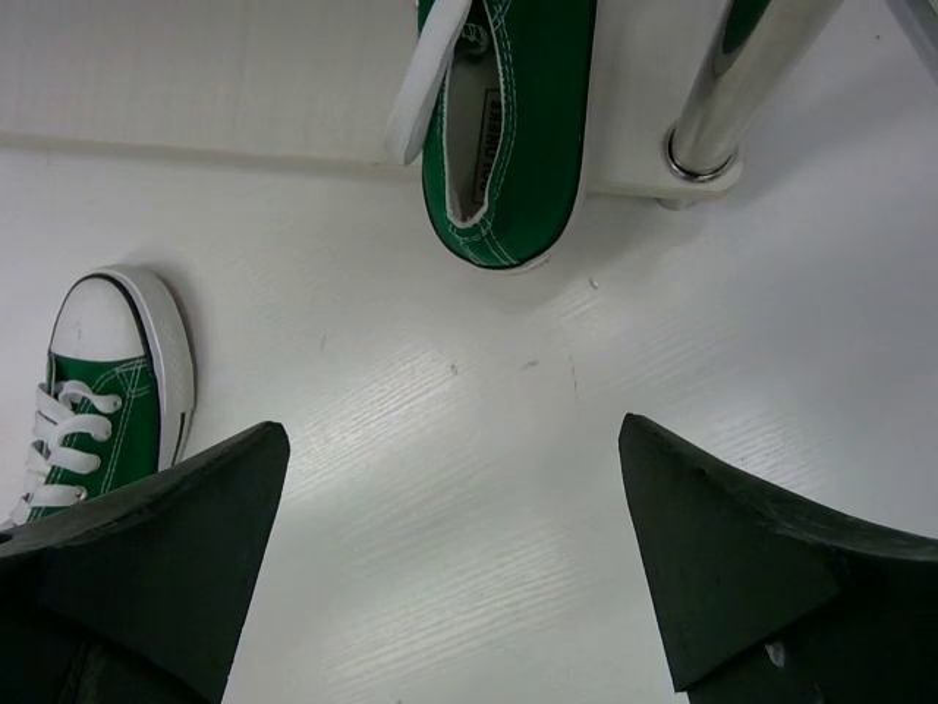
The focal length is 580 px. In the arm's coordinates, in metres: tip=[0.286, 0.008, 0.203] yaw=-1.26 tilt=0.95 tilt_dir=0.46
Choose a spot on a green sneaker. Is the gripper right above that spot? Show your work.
Green sneaker: at (493, 94)
Spot straight below the gripper: (532, 407)
Offset right in the image ≈ 0.002 m
Offset up in the image ≈ 0.119 m
Image right, in the arm's axes = (cos(yaw), sin(yaw)) = (cos(-1.26), sin(-1.26)) = (0.306, -0.952)
Image up, in the arm's axes = (-sin(yaw), cos(yaw)) = (0.952, 0.306)
Move = offset right · image right + offset up · image up = 0.002 · (0.306, -0.952) + 0.119 · (0.952, 0.306) = (0.114, 0.035) m
Target = tip + move = (0.286, 0.008) + (0.114, 0.035) = (0.400, 0.043) m
Length of the move = √(0.114² + 0.035²) = 0.119 m
Lined up (within 0.02 m)? 0.119 ≥ 0.02, so no
